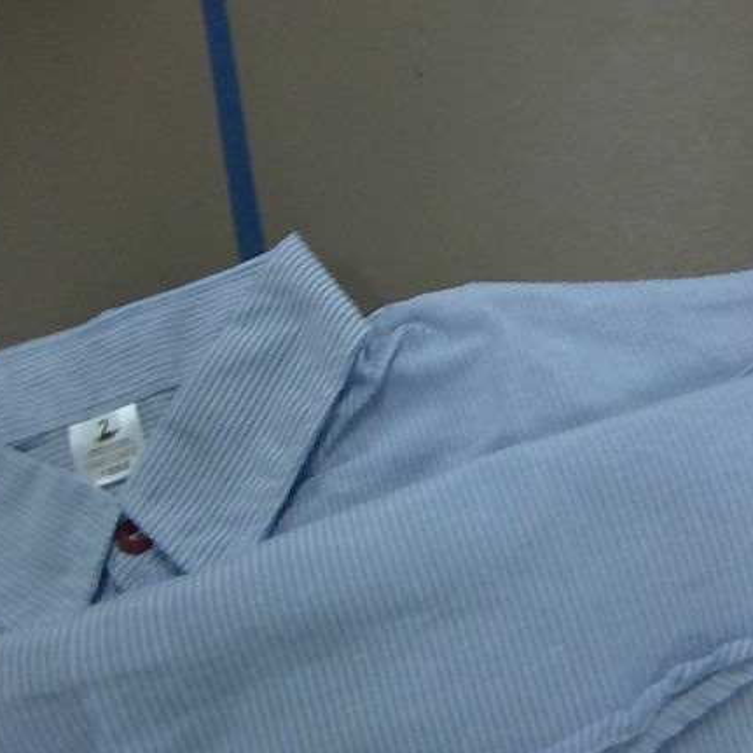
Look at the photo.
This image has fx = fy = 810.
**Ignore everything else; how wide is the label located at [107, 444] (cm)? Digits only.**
2.5

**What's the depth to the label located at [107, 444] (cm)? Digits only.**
26.9

